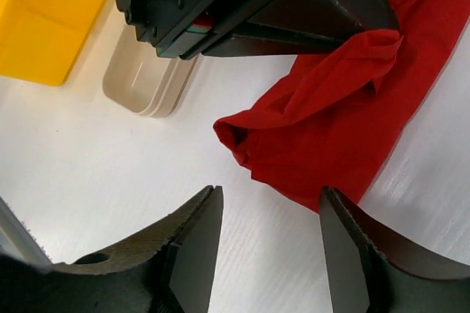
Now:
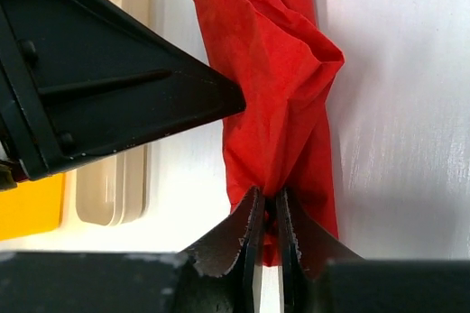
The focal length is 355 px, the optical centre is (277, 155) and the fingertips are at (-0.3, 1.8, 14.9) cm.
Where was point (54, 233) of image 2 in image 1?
[52, 90]
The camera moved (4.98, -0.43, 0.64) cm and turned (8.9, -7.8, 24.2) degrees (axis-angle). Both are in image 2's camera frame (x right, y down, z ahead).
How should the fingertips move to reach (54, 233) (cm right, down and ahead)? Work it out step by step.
Same point in image 1: (52, 90)
Lens distortion: small
Without the rotation = (52, 90) rotated by (-8.9, 7.8, -24.2) degrees = (118, 228)
Shift in x = 118 - 54 = 64 px
Pixels from centre = 118 - 277 = -159 px
Depth = (focal length * move right - pixels from centre * move ahead) / shift = (355 * 4.98 - (-159) * 0.64) / 64 = (1767.9 - (-101.76)) / 64 = 1869.66 / 64 = 29.2 cm
Right of the camera: about -18.6 cm
Down from the camera: about 6.5 cm
Offset = (right, down, depth) - fingertips = (-18.6, 6.5, 29.2) - (-0.3, 1.8, 14.9) = (-18.3, 4.7, 14.3) cm
Would closing now pinch that exact spot? no
